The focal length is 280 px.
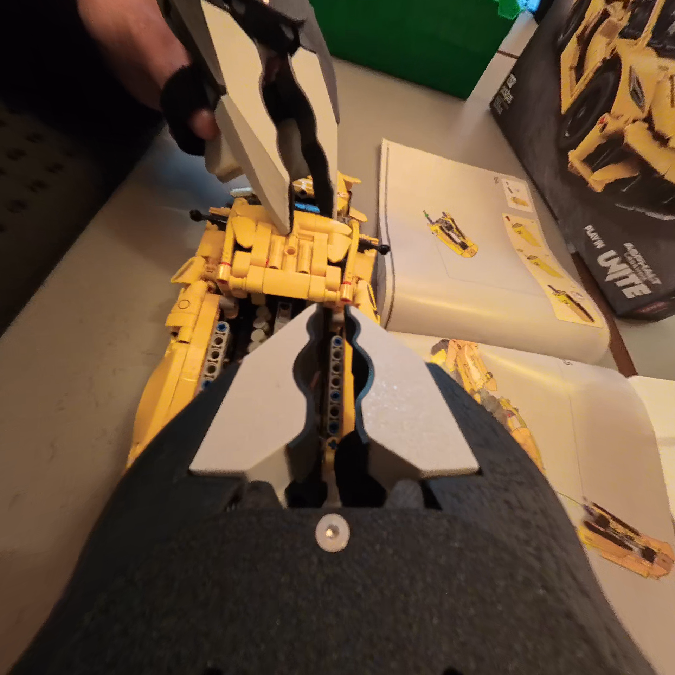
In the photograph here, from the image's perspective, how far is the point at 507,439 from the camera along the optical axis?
0.229 ft

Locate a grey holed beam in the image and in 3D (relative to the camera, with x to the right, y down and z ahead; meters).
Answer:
[334,379], at (-0.002, 0.023, 0.155)

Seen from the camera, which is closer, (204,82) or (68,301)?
(204,82)

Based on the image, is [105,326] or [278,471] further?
[105,326]

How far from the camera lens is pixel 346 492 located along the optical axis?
5.23 inches

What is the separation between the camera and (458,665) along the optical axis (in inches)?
1.45

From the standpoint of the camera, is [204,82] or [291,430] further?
[204,82]

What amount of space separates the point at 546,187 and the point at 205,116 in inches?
15.39

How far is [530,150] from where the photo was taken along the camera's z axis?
1.226 ft

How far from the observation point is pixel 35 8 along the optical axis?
0.185 metres

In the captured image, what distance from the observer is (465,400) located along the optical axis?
0.081 metres

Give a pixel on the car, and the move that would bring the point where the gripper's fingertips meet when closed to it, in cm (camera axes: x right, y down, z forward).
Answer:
(277,267), offset (-3.1, -2.2, -0.2)

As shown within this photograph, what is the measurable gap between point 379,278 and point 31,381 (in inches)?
9.38

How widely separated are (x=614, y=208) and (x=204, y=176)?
0.402m

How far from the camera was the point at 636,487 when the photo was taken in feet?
0.611

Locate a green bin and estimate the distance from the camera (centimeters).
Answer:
[409,36], 38.7 centimeters

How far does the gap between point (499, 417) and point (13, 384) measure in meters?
0.300

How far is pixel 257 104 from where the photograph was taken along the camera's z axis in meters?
0.141

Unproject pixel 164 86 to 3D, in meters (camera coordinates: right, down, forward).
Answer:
(-0.094, -0.137, 0.154)

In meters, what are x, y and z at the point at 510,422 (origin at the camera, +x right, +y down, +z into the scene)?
(0.121, 0.059, 0.197)
